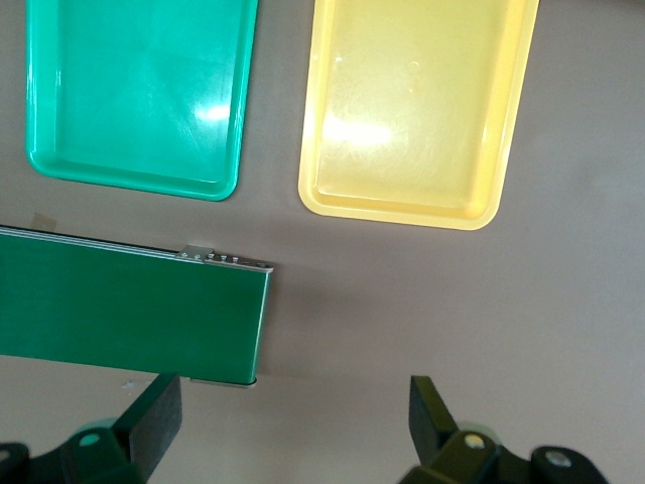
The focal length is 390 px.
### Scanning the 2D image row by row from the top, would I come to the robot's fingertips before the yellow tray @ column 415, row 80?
No.

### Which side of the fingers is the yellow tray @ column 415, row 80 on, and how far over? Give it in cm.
13.0 cm to the right, approximately.

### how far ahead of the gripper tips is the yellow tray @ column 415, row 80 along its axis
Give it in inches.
The yellow tray @ column 415, row 80: 14.3 in.

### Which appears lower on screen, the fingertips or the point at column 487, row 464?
In the photo, the point at column 487, row 464 appears lower than the fingertips.

